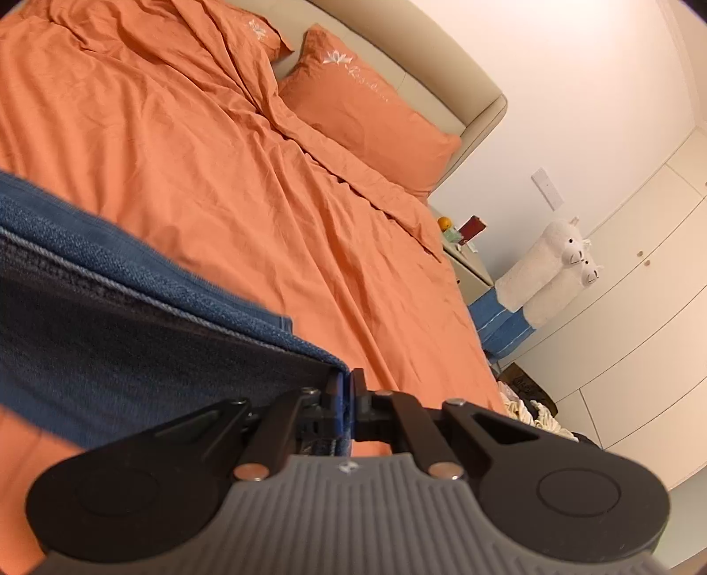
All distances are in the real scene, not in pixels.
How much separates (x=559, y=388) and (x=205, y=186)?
2.040 m

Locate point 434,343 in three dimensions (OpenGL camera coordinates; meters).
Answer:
(0.155, -0.082, -0.587)

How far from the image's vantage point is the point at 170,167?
1.329 ft

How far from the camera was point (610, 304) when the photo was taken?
1.531 metres

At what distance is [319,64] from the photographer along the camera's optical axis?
2.668ft

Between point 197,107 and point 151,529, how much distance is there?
2.407 feet

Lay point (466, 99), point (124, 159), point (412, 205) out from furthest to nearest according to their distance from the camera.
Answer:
point (466, 99), point (412, 205), point (124, 159)

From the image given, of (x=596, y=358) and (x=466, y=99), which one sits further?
(x=596, y=358)

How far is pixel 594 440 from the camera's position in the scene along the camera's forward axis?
4.261 ft

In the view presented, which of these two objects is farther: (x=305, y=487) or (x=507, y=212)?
(x=507, y=212)

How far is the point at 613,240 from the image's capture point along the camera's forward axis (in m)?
1.596

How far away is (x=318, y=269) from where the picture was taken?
1.628 ft

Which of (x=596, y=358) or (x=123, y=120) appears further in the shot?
(x=596, y=358)

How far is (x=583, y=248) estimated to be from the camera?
1.235 m

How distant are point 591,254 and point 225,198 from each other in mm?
2186

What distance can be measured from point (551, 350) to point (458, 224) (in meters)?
1.042

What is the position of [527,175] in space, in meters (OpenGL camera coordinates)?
(0.911, 0.633, -1.422)

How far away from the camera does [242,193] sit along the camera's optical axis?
494mm

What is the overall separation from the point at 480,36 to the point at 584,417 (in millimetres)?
1962

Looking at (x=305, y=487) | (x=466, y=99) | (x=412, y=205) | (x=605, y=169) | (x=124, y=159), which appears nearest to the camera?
(x=305, y=487)

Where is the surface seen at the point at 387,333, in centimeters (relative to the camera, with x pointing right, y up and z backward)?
(5.5, -5.0, -47.7)

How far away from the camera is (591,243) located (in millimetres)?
1730

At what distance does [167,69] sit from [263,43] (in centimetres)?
34.2
